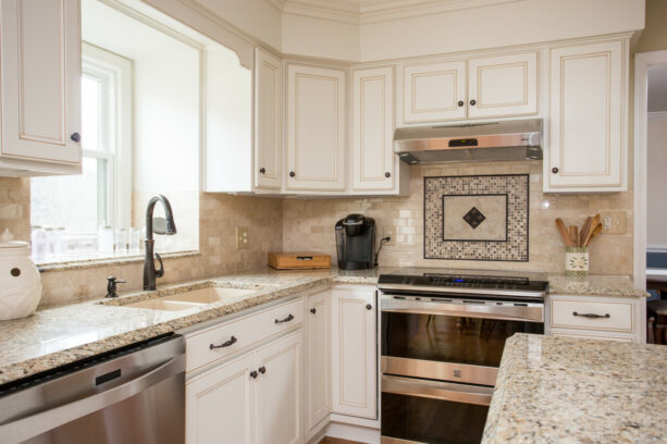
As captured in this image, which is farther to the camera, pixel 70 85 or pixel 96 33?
pixel 96 33

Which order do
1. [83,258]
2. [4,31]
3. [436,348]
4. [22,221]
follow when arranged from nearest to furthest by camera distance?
1. [4,31]
2. [22,221]
3. [83,258]
4. [436,348]

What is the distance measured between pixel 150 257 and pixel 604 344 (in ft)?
5.60

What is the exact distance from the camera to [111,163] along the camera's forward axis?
245 centimetres

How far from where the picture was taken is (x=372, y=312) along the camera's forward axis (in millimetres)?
2584

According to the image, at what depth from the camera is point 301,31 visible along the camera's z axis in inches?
109

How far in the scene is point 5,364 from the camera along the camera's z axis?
1013mm

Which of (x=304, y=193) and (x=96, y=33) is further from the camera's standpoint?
(x=304, y=193)

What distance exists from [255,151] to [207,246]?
0.59 meters

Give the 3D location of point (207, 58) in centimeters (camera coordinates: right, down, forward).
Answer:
(-70, -91, 258)

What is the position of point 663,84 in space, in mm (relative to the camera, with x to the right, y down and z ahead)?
(3275, -1367, 4609)

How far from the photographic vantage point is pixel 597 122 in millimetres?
2482

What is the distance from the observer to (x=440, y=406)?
2418 mm

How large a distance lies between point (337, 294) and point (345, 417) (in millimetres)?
715

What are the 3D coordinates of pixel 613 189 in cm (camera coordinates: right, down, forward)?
(149, -17, 247)

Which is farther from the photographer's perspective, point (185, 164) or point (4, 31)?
point (185, 164)

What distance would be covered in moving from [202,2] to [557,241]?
2.35 meters

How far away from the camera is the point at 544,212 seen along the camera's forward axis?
283cm

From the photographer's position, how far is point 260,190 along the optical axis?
2621 mm

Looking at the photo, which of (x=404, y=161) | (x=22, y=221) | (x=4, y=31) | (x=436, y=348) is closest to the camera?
(x=4, y=31)

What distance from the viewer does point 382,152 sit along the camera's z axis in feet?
9.38

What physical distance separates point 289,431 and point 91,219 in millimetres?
1435

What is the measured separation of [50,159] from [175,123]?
120 centimetres
